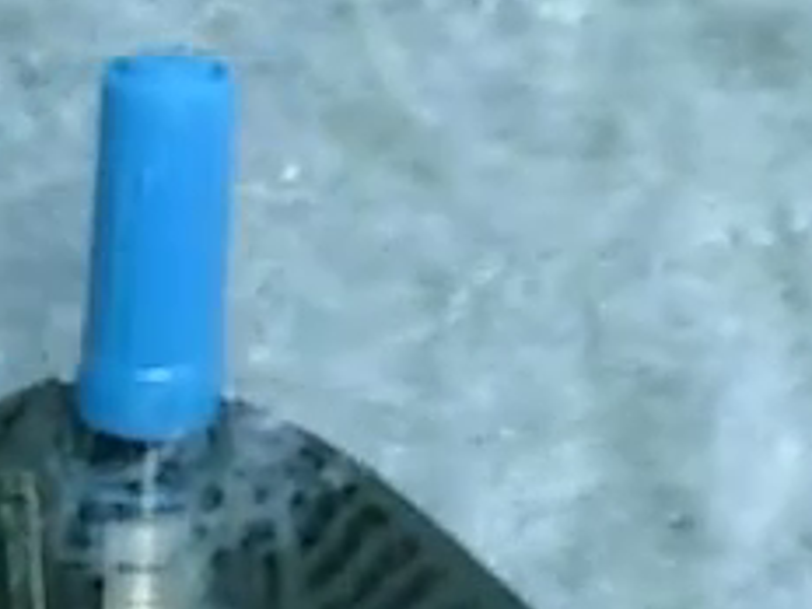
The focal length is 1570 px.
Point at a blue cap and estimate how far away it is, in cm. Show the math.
Pixel: (162, 225)
Edge pixels: (150, 443), (168, 58)
Size in the image = √((168 − 150)² + (443 − 58)²) = 385 px
True size ≈ 2.8 cm
Distance from the camera = focal length × true size ÷ size in the image = 1570 × 2.8 ÷ 385 = 11.4 cm
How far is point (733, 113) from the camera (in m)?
0.145
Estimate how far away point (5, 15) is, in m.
0.141
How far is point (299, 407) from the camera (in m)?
0.148
